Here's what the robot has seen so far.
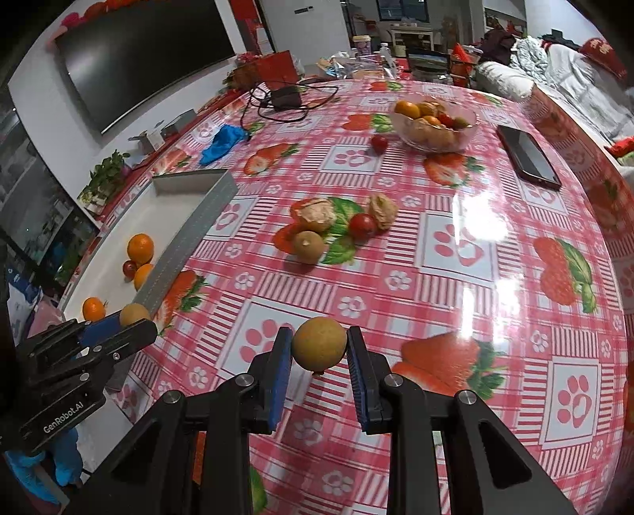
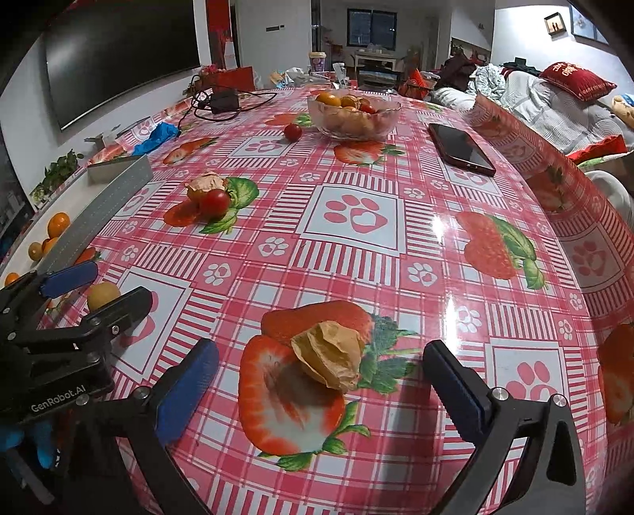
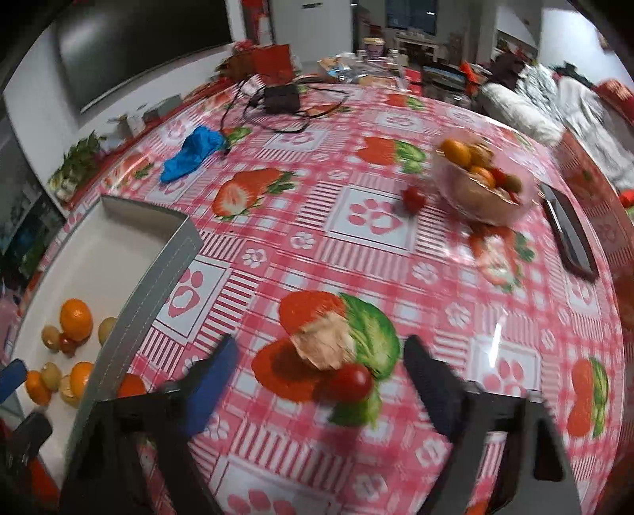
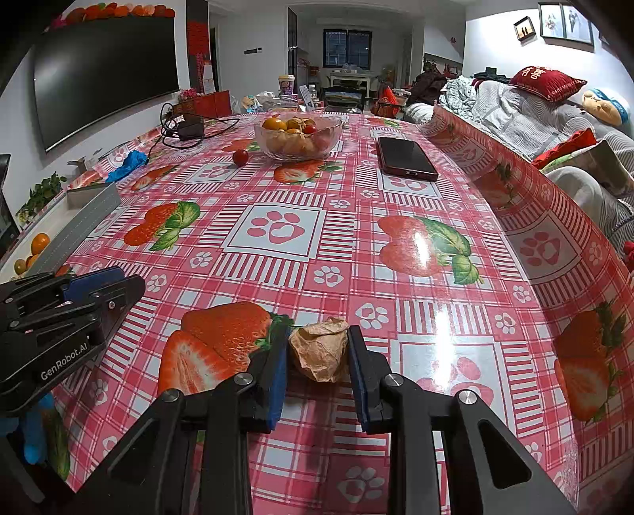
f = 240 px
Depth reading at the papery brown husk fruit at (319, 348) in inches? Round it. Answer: 4in
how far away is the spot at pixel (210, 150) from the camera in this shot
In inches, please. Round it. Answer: 14in
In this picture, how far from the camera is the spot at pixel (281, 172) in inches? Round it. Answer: 11in
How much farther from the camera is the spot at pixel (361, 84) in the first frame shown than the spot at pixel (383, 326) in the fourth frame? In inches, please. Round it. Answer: 14in
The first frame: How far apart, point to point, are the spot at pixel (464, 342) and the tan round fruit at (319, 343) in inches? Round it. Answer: 4in
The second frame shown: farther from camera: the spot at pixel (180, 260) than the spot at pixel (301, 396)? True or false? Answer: true
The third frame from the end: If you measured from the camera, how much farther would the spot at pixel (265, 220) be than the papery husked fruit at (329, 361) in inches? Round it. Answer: 3in
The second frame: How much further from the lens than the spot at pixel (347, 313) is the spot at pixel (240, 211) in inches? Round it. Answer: 2in
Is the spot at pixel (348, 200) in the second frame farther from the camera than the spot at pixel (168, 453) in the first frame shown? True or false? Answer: true
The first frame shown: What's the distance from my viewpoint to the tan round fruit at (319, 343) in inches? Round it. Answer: 4in
